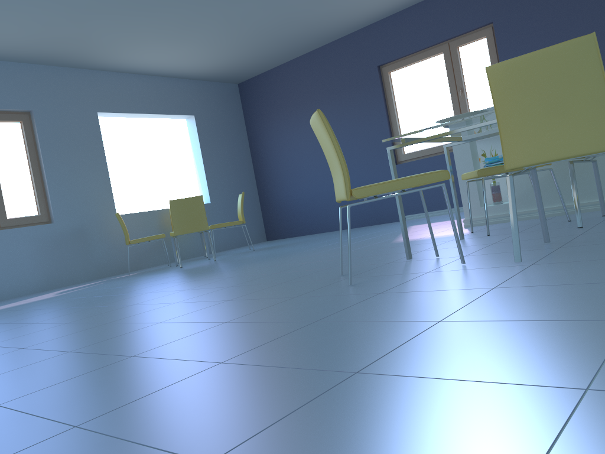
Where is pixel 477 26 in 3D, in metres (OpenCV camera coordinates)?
(1.91, -2.19, 5.73)

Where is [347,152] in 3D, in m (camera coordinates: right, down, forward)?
(0.61, -1.00, 7.04)

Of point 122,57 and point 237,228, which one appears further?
point 237,228

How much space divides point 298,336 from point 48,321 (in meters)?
1.92

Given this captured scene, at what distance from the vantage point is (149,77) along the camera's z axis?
6.96 meters

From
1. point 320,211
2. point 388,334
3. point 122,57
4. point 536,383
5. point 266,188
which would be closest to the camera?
point 536,383

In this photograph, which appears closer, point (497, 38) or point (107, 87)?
point (497, 38)

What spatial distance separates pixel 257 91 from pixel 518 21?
384cm

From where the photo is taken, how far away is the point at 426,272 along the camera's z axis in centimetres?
204

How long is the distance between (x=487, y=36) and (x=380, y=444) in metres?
5.89

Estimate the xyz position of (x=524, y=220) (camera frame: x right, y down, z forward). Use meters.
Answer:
(1.50, -0.05, 3.54)

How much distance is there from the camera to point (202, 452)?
2.44 feet

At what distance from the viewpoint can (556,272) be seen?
1.57 metres

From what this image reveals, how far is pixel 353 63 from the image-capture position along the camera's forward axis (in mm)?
6803

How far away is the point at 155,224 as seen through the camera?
6.76 m

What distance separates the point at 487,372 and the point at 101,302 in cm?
281

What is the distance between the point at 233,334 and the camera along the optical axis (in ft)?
5.02

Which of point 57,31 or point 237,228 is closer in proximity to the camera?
point 57,31

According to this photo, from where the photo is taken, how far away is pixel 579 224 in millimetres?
2542

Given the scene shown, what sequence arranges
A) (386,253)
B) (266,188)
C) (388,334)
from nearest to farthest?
(388,334) → (386,253) → (266,188)

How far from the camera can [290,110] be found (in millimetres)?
7575

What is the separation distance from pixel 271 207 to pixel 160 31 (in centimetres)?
324

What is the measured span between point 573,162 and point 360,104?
4.48m
